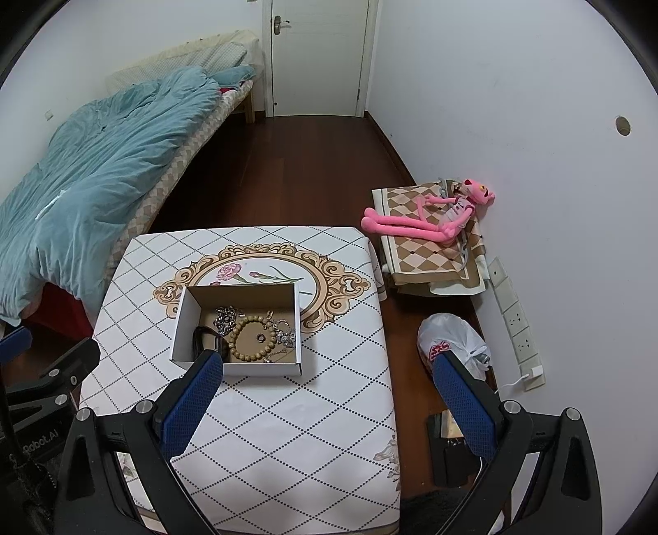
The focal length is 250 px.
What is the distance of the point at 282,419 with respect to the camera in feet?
1.032

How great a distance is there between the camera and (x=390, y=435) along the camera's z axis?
307mm

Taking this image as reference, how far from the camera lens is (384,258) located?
0.823m

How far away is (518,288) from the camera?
609mm

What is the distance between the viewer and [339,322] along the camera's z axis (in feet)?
1.339

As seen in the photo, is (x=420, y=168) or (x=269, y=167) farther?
(x=269, y=167)

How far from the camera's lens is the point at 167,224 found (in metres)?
1.134

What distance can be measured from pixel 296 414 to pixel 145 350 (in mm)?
283

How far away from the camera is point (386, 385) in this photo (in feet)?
1.152

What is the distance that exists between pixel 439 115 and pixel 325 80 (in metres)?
1.404

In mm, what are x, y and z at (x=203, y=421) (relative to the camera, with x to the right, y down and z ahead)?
(-181, 207, 298)

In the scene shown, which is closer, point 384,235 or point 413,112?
point 384,235

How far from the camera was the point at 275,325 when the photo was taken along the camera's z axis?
393 mm

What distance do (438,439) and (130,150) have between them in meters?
1.318

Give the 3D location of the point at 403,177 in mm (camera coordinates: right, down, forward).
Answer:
(479, -644, 1448)

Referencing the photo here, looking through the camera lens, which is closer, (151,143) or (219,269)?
(219,269)

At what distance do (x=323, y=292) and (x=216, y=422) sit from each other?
277mm

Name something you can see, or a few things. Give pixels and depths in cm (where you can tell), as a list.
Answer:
- bracelet (251, 340)
- pink plush toy (449, 230): 71.4 cm
- power strip (516, 325): 61.1 cm
- white plastic bag (452, 340): 70.2 cm
